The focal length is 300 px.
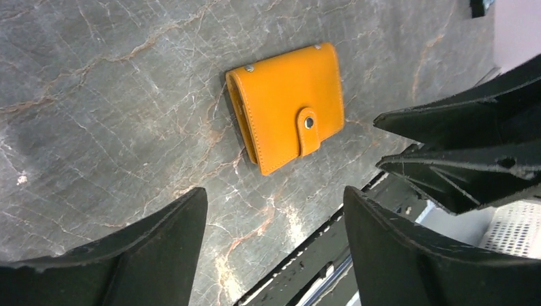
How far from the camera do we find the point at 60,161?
155 millimetres

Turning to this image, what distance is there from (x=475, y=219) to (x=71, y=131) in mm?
758

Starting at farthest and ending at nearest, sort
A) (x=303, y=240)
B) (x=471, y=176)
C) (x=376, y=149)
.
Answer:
(x=376, y=149) > (x=303, y=240) > (x=471, y=176)

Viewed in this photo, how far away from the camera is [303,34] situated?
24.9 centimetres

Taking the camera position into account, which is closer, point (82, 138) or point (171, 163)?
point (82, 138)

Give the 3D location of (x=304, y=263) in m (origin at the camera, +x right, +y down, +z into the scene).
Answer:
(0.034, 0.110, 0.291)

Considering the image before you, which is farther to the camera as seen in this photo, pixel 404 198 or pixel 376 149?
pixel 404 198

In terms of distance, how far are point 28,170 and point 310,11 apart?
8.82 inches

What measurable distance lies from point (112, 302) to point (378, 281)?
0.259 ft

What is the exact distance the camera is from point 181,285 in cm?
11.0

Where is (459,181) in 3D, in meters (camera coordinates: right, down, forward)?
(0.142, 0.021, 0.216)

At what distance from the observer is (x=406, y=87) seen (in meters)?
0.370

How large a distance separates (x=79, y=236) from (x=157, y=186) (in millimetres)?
49

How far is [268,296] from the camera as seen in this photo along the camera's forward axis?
10.48 inches

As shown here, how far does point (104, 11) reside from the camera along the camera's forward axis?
0.518 ft

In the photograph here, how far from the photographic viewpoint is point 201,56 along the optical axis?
0.641ft

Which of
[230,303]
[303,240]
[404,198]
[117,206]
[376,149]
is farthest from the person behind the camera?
[404,198]

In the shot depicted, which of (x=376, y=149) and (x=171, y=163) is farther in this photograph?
(x=376, y=149)

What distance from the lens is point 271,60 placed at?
0.717 feet

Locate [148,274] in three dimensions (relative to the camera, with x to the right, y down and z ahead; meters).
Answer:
(-0.034, 0.034, 0.083)

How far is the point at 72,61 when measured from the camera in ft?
0.500

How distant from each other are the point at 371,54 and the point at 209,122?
20.3cm

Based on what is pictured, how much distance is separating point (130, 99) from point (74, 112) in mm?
29
